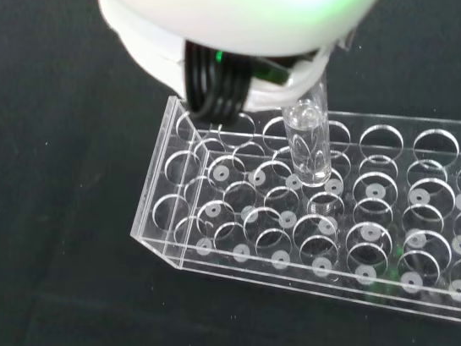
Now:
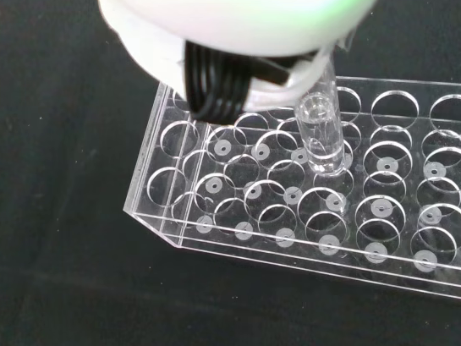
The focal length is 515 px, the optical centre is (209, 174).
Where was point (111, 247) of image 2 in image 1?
[114, 269]
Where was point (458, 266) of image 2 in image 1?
[442, 288]
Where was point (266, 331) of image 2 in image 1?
out of view
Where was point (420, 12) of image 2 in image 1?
[405, 49]
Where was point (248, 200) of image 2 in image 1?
[246, 225]
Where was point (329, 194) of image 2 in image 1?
[321, 219]
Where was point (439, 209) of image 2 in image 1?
[423, 234]
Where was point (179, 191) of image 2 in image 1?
[181, 216]
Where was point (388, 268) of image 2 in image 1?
[377, 290]
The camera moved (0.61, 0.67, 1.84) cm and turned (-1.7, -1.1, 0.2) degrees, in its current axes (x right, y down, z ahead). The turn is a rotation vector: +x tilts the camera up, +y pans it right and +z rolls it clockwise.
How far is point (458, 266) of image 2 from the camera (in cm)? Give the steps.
Same point in image 1: (442, 288)
Lens distortion: small
Without the rotation = (442, 288) rotated by (1.7, 1.1, -0.2) degrees = (453, 272)
Disparity in y = 272 - 266 = 6 px, too small to triangulate
Estimated depth ≈ 25.9 cm
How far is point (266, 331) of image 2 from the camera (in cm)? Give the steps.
Same point in image 1: out of view, so can't triangulate
Estimated depth ≈ 27.5 cm
